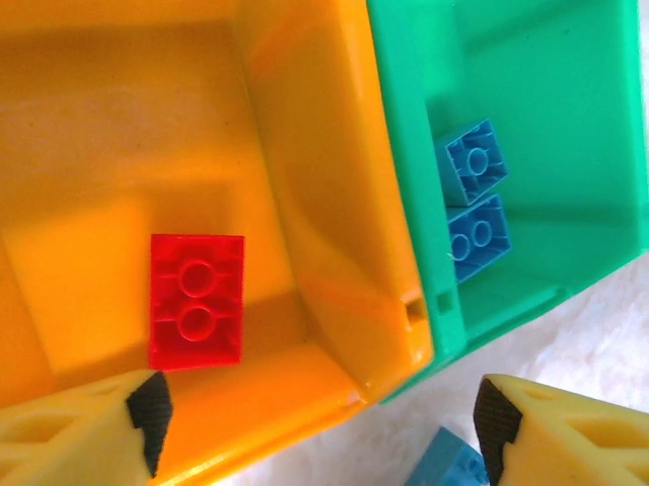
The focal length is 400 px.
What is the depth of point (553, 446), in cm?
6.8
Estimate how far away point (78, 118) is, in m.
0.140
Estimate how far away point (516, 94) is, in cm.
19.0
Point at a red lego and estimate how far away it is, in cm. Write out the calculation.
Location: (197, 268)
Endpoints: (195, 366), (197, 235)
Span in the image = sqrt((197 - 195)^2 + (366 - 235)^2) = 131 px
Physical span: about 4.6 cm
Distance from the camera = focal length * physical span / span in the image = 400 * 4.6 / 131 = 14.0 cm
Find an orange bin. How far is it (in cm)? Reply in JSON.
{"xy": [213, 116], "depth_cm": 15.9}
